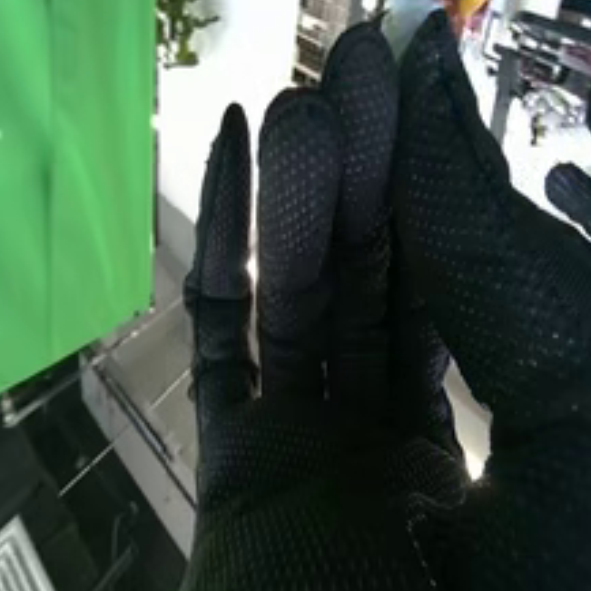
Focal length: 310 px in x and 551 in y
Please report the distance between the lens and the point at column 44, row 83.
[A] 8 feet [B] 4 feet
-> B
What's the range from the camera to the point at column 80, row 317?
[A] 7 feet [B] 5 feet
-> B
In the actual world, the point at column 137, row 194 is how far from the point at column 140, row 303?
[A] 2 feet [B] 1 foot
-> B
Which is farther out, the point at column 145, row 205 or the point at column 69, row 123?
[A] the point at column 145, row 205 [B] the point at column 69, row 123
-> A
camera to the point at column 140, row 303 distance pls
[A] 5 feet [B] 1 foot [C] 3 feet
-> A
